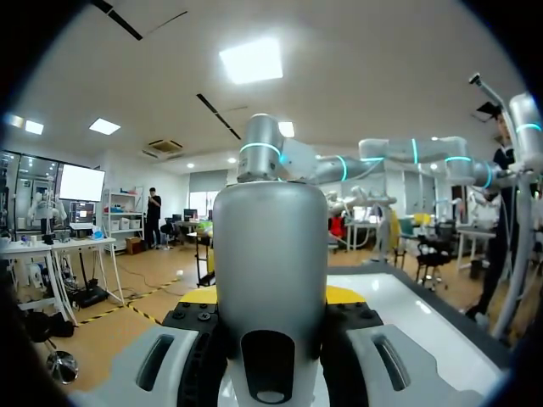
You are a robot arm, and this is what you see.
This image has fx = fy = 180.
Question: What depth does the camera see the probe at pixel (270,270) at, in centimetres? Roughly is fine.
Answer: Close to 7 cm.

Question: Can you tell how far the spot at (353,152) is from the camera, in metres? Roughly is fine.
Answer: Maybe 3.90 m.

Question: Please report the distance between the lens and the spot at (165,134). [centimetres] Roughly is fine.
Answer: The spot at (165,134) sits about 289 cm away.

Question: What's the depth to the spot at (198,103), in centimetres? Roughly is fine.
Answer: Estimated at 212 cm.

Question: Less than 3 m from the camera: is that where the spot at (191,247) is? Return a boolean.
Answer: false

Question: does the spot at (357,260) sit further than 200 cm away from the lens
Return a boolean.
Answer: true

